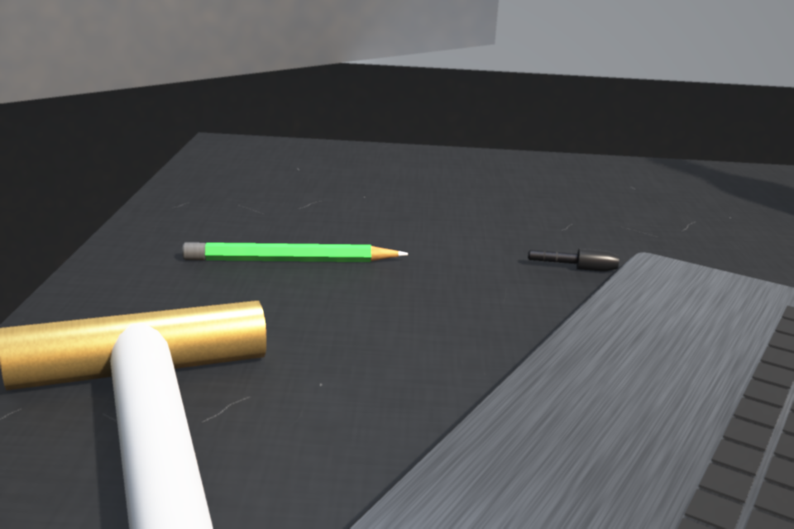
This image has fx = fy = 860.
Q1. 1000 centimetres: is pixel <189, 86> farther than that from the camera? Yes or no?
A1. No

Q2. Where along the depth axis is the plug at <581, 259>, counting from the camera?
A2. 51.3 centimetres

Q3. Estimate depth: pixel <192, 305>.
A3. 45.0 centimetres

